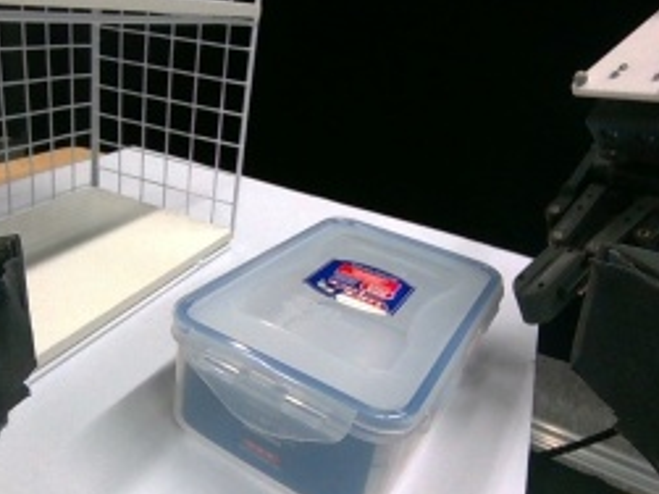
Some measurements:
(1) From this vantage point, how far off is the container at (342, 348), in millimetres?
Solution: 260 mm
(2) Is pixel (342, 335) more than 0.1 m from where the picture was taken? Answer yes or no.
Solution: Yes
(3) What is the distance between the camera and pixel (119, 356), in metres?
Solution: 0.327 m
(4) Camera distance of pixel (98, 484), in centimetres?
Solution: 24.2 cm
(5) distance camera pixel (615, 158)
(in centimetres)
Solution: 34.1 cm
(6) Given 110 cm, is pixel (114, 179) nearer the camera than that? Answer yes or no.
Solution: Yes
